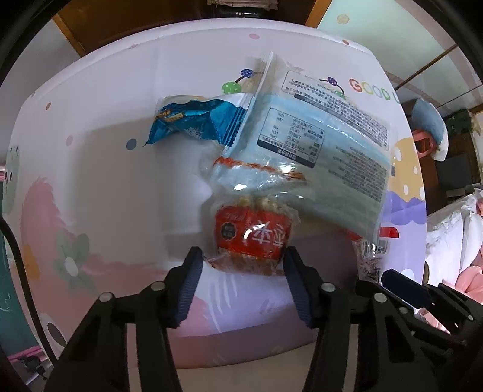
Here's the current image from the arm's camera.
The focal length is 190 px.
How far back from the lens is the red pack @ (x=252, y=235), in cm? ~10.4 centimetres
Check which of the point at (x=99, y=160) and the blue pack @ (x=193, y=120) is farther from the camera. the point at (x=99, y=160)
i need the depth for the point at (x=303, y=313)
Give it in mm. ~72 millimetres
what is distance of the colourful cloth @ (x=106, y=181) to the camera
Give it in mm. ~127 millimetres
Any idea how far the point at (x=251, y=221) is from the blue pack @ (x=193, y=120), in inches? ~2.8 inches
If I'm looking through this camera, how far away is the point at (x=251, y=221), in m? ~0.105 metres
